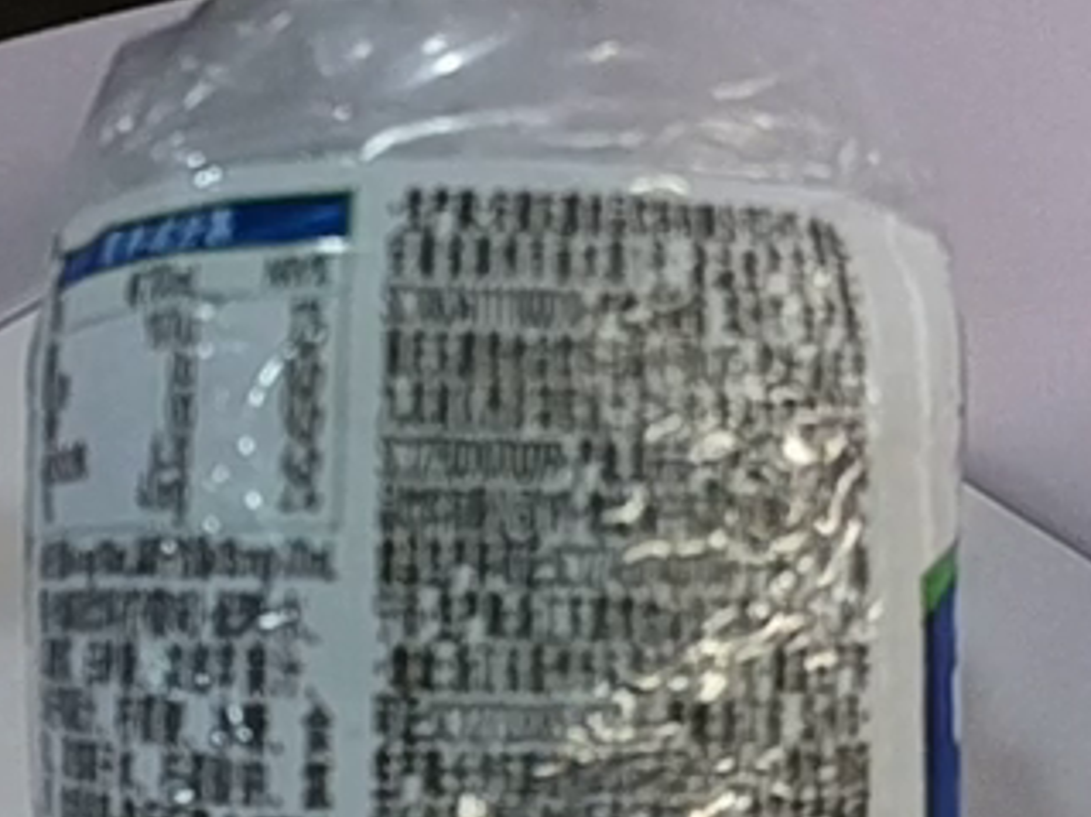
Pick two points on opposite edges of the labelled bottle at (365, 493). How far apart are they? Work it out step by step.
Real span ≈ 5.5 cm
Opposite edges: (25, 493), (959, 493)
Span in pixels = 959 - 25 = 934 px
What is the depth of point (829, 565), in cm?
6.1
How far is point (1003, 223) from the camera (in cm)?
50.5
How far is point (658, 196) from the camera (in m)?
0.063
